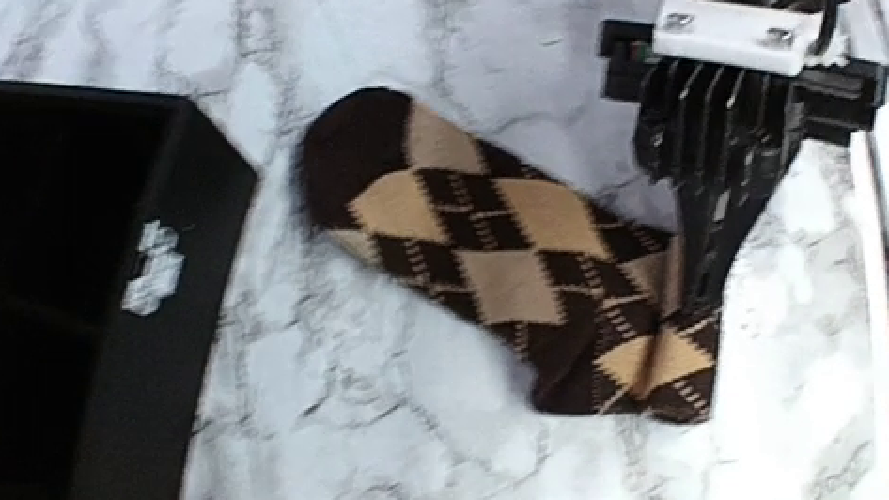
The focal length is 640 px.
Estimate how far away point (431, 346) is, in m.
0.258
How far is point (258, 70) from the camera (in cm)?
30.3
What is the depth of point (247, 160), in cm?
26.8
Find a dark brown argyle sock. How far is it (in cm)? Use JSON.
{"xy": [574, 282], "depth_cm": 24.8}
